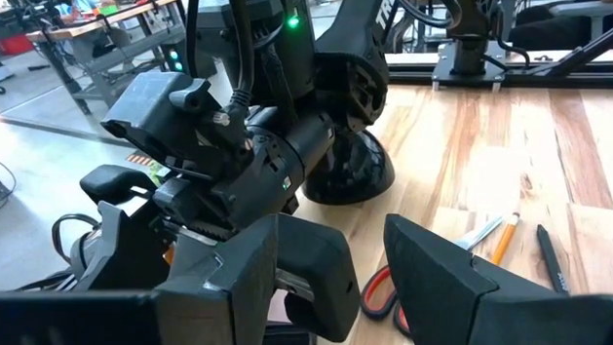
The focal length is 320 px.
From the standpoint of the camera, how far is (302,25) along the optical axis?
22.2cm

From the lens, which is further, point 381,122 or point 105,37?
point 105,37

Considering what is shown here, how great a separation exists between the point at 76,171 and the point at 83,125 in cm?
86.5

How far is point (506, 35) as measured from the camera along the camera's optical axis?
0.58 m

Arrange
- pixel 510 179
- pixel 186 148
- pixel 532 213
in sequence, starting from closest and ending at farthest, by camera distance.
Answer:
pixel 186 148, pixel 532 213, pixel 510 179

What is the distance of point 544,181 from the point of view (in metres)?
0.40

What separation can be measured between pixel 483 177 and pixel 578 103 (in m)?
0.26

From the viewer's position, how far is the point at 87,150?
264.5cm

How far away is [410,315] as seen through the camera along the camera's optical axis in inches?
3.37

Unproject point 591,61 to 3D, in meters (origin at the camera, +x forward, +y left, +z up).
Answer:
(0.572, -0.522, 0.203)

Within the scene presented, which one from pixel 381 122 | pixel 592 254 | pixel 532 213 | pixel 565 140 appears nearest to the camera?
pixel 592 254

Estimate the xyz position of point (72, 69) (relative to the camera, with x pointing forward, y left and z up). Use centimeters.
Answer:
(340.6, 252.6, 111.1)

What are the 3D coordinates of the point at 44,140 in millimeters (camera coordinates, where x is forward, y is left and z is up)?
(2966, 2470, 299)

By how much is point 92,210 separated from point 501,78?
2239mm

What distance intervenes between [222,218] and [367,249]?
0.22 metres

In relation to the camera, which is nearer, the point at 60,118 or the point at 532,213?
the point at 532,213

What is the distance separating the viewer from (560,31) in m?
0.52

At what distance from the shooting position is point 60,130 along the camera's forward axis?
10.071ft

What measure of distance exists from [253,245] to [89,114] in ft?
12.75

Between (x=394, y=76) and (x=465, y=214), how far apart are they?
0.41 metres

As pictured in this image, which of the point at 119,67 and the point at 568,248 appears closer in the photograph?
the point at 568,248

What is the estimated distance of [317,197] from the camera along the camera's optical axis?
1.315ft

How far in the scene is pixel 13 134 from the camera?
323.4 centimetres
